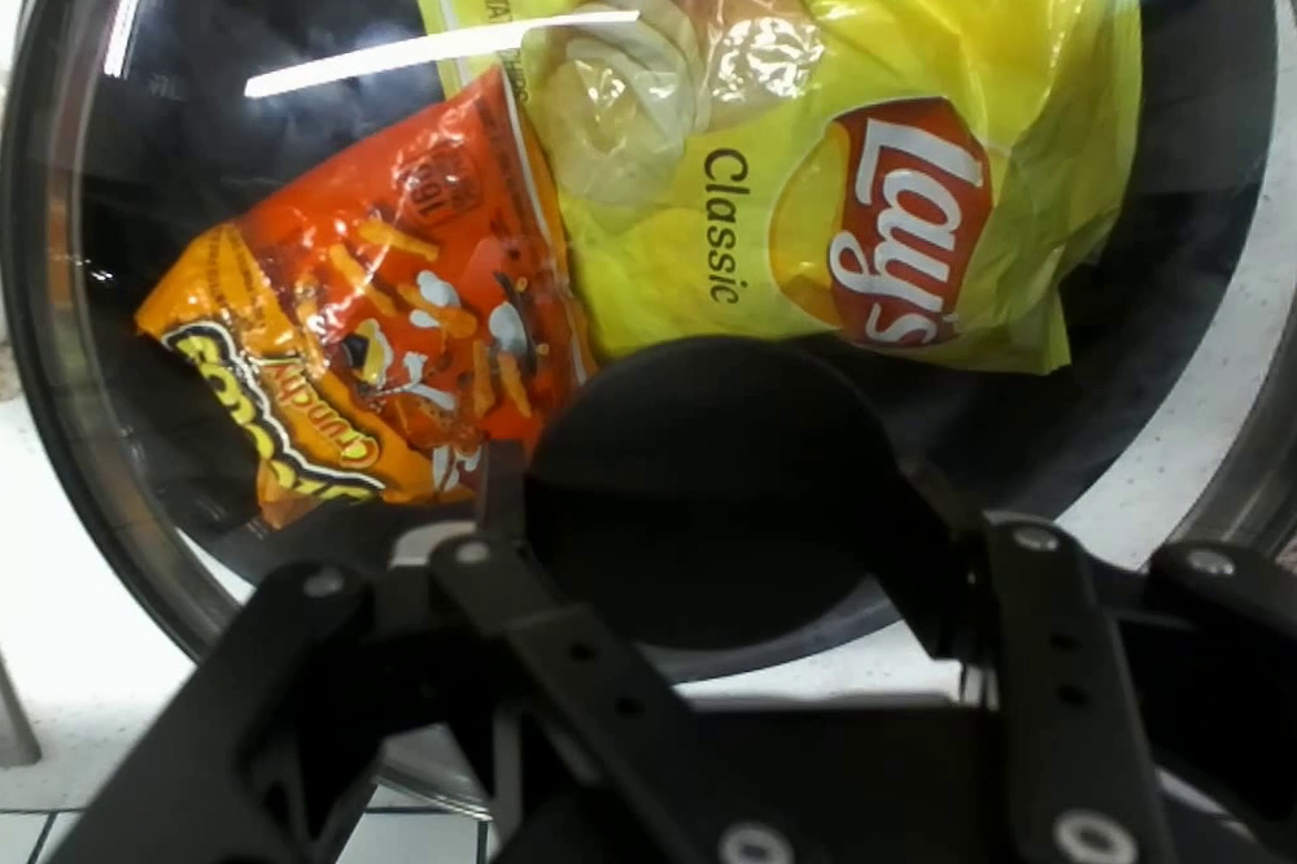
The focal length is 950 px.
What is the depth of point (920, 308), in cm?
21.7
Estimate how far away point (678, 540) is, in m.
0.152
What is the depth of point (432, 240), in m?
0.226
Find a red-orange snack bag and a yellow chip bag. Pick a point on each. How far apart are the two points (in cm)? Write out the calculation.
Red-orange snack bag: at (370, 310), depth ≈ 22.5 cm
Yellow chip bag: at (837, 126), depth ≈ 19.9 cm
Gap across the image ≈ 10.9 cm
Depth gap = 22.5 - 19.9 = 2.6 cm
Distance = √(gap across the image² + depth gap²) = √(10.9² + 2.6²) = 11.2 cm
